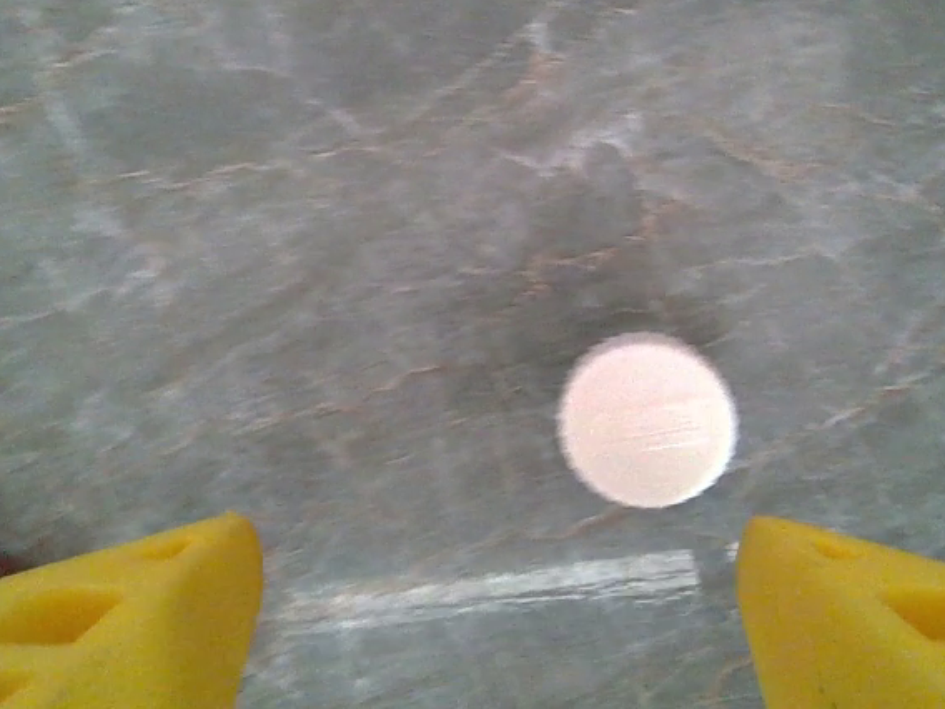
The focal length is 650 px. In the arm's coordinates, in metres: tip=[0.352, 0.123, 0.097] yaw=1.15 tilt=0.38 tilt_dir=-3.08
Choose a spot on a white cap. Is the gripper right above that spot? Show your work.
White cap: at (646, 410)
Where the gripper would land: (554, 402)
Gap right in the image ~ 0.023 m
Gap up in the image ~ 0.003 m
Image right, in the arm's axes = (cos(yaw), sin(yaw)) = (cos(1.15), sin(1.15)) = (0.408, 0.913)
Image up, in the arm's axes = (-sin(yaw), cos(yaw)) = (-0.913, 0.408)
Move = gap right * image right + gap up * image up = 0.023 * (0.408, 0.913) + 0.003 * (-0.913, 0.408) = (0.007, 0.022) m
Goal = tip + move = (0.352, 0.123) + (0.007, 0.022) = (0.359, 0.145) m
Distance to move = sqrt(0.007**2 + 0.022**2) = 0.023 m
Lined up (within 0.02 m)? 0.023 >= 0.02, so no
